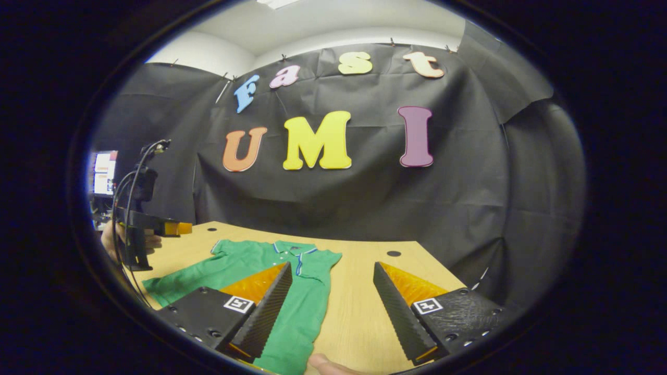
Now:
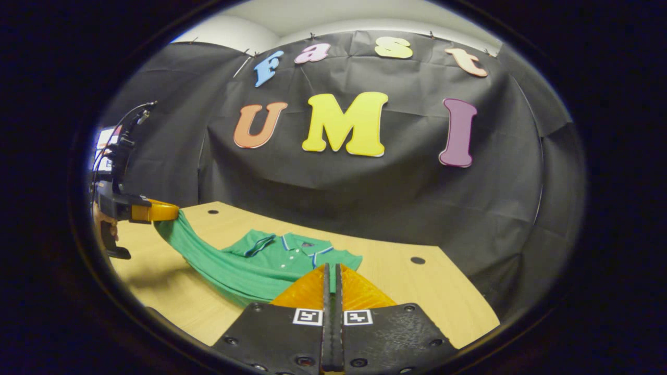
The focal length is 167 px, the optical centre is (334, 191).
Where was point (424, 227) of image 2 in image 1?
[399, 224]
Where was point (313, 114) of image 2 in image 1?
[289, 137]
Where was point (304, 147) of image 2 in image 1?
[285, 166]
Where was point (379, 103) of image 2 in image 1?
[343, 121]
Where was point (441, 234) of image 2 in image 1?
[416, 230]
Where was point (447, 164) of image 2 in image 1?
[409, 166]
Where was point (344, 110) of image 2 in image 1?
[314, 131]
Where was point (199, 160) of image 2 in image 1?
[193, 185]
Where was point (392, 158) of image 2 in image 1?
[359, 168]
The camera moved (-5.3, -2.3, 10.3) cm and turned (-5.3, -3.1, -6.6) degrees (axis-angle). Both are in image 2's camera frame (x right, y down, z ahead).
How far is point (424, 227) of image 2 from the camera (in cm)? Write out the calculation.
Match in image 1: (399, 224)
Lens distortion: too large to triangulate
Depth: about 58.4 cm
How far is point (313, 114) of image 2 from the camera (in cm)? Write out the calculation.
Match in image 1: (289, 137)
Lens distortion: too large to triangulate
Depth: about 65.4 cm
